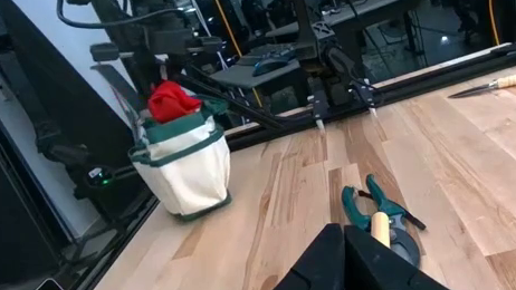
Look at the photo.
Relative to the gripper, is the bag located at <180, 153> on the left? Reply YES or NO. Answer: YES.
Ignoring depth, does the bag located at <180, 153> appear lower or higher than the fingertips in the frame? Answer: Higher.
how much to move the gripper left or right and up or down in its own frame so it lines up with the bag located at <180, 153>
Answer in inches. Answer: left: 7.6; down: 3.6
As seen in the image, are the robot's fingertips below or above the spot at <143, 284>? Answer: Above.
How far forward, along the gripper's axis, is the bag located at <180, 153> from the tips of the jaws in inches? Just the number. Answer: 14.9
